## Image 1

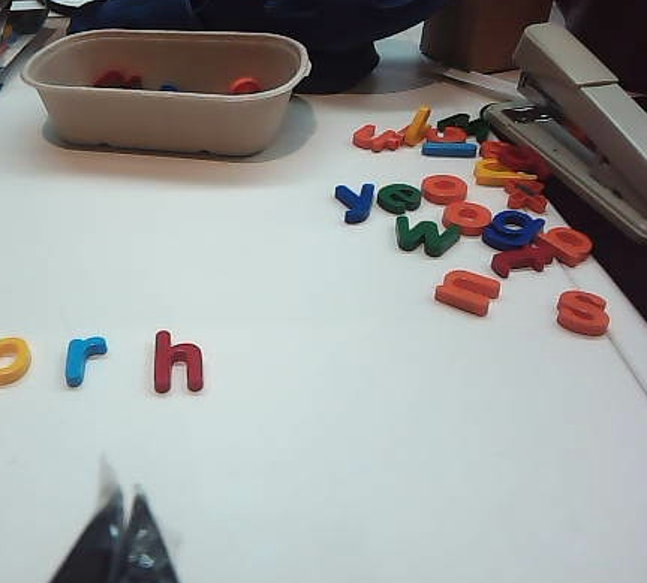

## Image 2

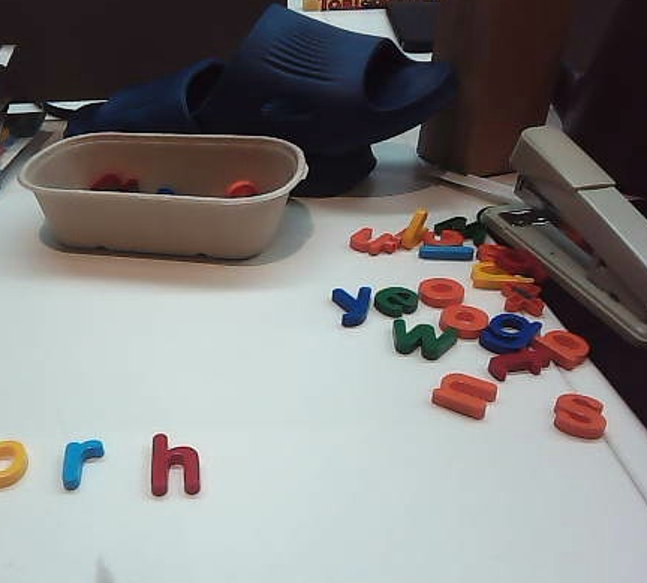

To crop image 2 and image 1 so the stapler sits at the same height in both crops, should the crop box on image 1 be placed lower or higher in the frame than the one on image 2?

higher

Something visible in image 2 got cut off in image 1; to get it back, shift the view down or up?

up

